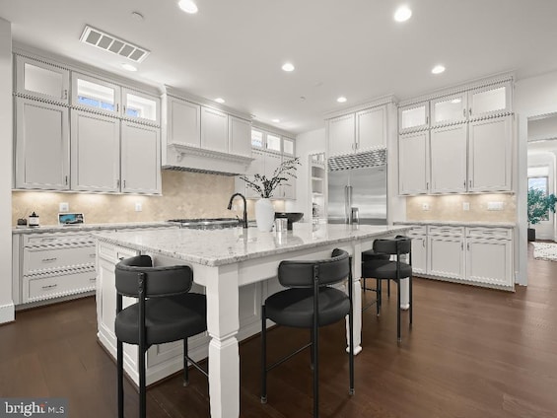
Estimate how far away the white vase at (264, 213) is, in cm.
239.5
